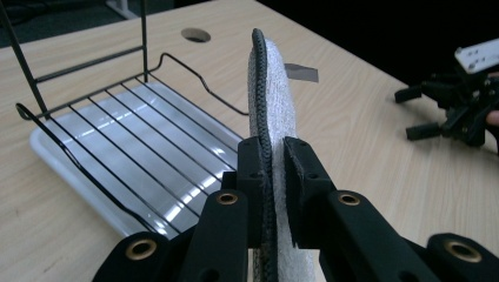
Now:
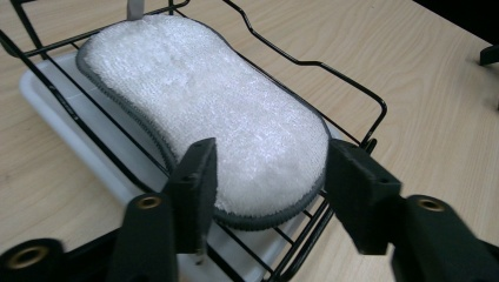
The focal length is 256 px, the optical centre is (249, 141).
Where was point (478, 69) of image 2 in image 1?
[394, 107]
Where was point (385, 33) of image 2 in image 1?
[322, 80]
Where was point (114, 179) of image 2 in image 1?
[105, 207]
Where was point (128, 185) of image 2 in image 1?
[116, 211]
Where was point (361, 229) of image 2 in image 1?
on the gripper
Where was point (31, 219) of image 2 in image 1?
[37, 242]
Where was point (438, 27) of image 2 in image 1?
[365, 73]
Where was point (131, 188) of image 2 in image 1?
[117, 213]
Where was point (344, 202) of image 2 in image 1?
on the gripper
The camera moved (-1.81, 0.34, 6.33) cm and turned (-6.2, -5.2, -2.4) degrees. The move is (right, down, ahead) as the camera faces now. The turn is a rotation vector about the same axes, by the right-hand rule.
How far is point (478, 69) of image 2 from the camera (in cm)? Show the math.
Match in image 1: (394, 107)
Lens distortion: small
Corrected for the turn = (394, 107) rotated by (6.2, 5.2, 2.4) degrees = (432, 83)
Disparity in x = 432 - 478 = -46 px
Pixels from centre = 432 - 249 = 183 px
Depth = (focal length * move right - pixels from centre * move ahead) / disparity = (256 * (-1.81) - 183 * 6.33) / (-46) = (-463.36 - 1158.39) / (-46) = -1621.75 / (-46) = 35.3 cm
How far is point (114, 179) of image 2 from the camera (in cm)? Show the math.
Match in image 1: (105, 207)
Lens distortion: small
Corrected for the turn = (105, 207) rotated by (6.2, 5.2, 2.4) degrees = (135, 171)
Disparity in x = 135 - 114 = 21 px
Pixels from centre = 135 - 249 = -114 px
Depth = (focal length * move right - pixels from centre * move ahead) / disparity = (256 * (-1.81) - (-114) * 6.33) / 21 = (-463.36 - (-721.62)) / 21 = 258.26 / 21 = 12.3 cm
